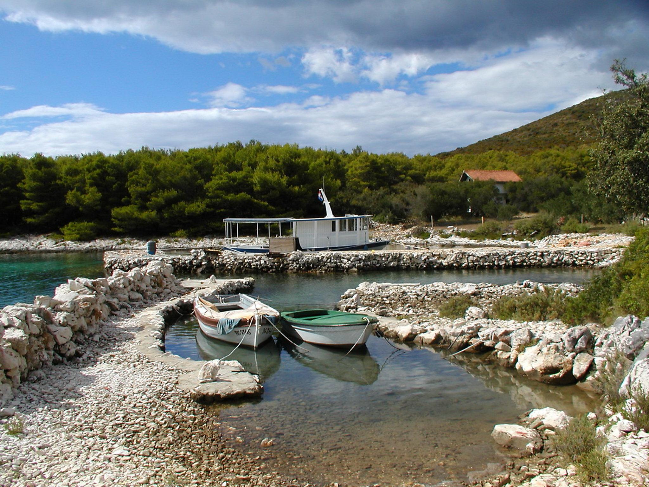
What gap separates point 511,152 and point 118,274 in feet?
214

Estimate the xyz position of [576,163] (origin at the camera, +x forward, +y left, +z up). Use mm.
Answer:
(56688, -29223, 9251)

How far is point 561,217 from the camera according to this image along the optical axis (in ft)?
112

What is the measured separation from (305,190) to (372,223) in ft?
22.3

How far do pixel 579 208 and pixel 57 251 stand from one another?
39707mm

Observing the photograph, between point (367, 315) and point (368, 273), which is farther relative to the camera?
point (368, 273)

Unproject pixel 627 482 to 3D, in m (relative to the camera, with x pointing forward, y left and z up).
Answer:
(4.64, -2.89, -2.27)

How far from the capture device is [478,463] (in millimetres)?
5805

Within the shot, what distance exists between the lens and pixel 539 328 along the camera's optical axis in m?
10.2

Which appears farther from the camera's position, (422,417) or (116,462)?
(422,417)

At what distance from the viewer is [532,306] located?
12094 millimetres

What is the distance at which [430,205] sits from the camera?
42969 mm

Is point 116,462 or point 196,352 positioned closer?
point 116,462

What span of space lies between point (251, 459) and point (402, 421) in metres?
2.36

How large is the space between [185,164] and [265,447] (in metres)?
41.3

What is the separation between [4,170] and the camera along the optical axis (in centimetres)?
4691

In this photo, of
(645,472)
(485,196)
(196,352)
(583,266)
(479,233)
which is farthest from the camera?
(485,196)

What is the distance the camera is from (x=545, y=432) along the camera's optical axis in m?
6.32

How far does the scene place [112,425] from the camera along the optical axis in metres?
6.59

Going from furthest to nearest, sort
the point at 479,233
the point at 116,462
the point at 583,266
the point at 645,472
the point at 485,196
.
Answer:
the point at 485,196 → the point at 479,233 → the point at 583,266 → the point at 116,462 → the point at 645,472

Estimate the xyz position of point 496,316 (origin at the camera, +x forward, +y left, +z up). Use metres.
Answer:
(12.30, -4.34, -1.85)

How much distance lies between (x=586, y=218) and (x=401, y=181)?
24317 millimetres

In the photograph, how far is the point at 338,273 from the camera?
25.0 m
